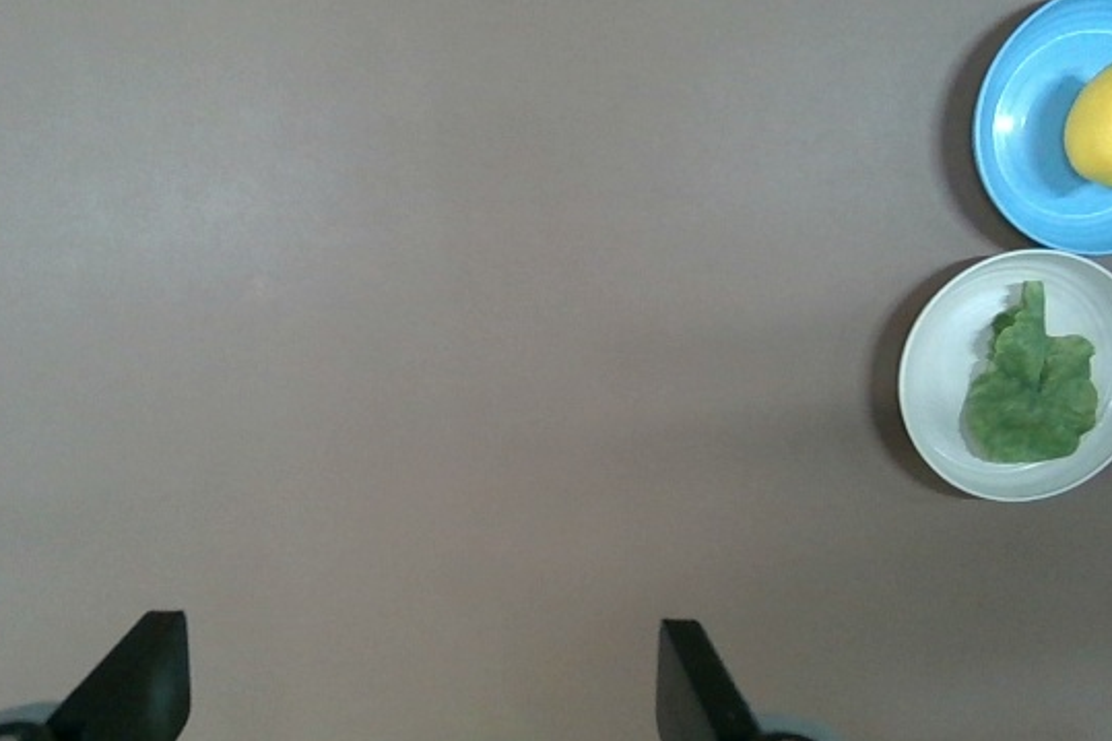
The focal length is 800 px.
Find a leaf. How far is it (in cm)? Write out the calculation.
Position in the image: (1030, 407)
Endpoints: (1030, 281), (1030, 461)
Apparent size = 461 − 281 = 180 px
Physical size ≈ 14.4 cm
Distance from the camera = focal length × physical size / apparent size = 800 × 14.4 / 180 = 64.0 cm
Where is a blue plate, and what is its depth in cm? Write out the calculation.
Position in the image: (1075, 36)
Endpoints: (1051, 1), (1051, 246)
Apparent size = 246 − 1 = 245 px
Physical size ≈ 18.0 cm
Distance from the camera = focal length × physical size / apparent size = 800 × 18.0 / 245 = 58.8 cm
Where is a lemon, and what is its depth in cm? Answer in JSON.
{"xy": [1098, 118], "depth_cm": 57.2}
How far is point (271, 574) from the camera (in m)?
0.662
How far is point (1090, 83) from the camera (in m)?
0.590
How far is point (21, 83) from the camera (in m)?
0.610
